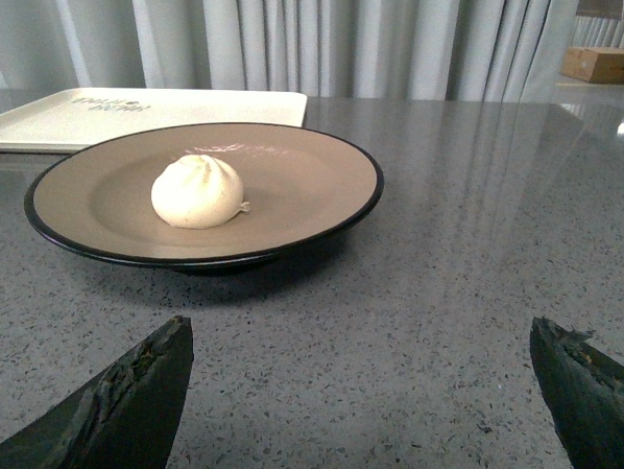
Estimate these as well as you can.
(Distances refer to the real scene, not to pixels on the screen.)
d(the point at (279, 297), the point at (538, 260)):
17.8 centimeters
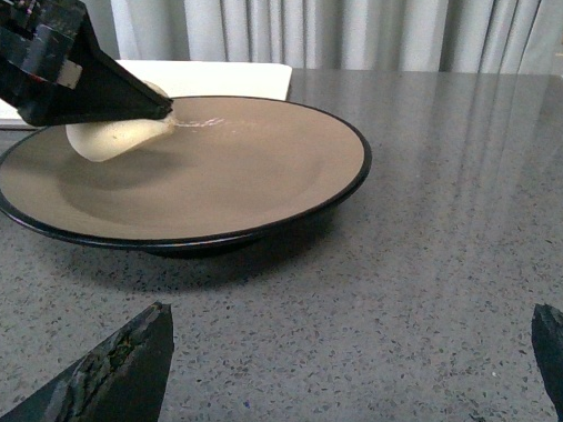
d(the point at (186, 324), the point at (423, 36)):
62.7 centimeters
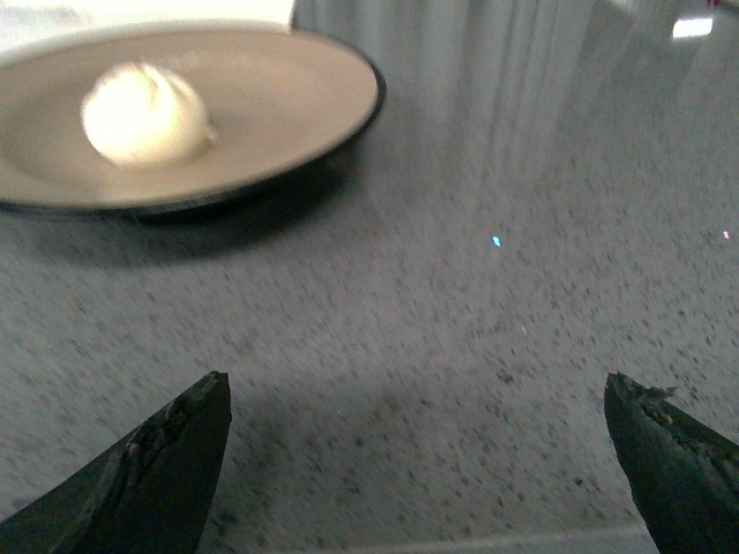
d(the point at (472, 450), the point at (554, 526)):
3.0 centimeters
